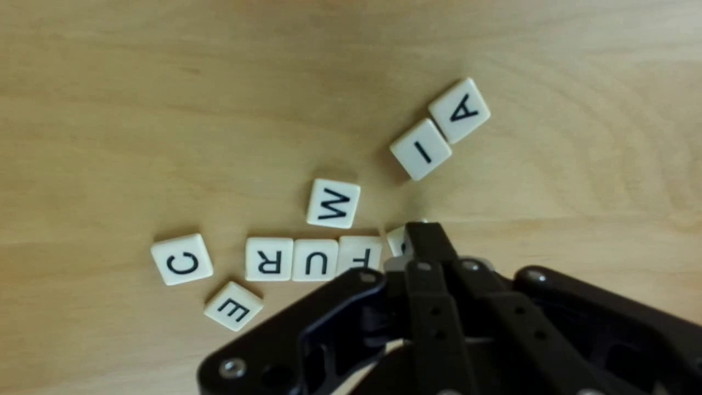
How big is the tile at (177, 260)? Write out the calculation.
Physical size ≈ 2.0 cm
Edges: (157, 266), (207, 253)
Apparent size = √((207 - 157)² + (266 - 253)²) = 52 px
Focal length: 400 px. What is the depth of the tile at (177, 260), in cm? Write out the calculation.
Distance from the camera = focal length · physical size / apparent size = 400 · 2.0 / 52 = 15.4 cm
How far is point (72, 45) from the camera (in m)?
0.122
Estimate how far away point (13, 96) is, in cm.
12.5
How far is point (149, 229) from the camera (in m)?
0.152
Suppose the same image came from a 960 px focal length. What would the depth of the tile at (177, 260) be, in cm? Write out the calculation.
Distance from the camera = focal length · physical size / apparent size = 960 · 2.0 / 52 = 36.9 cm
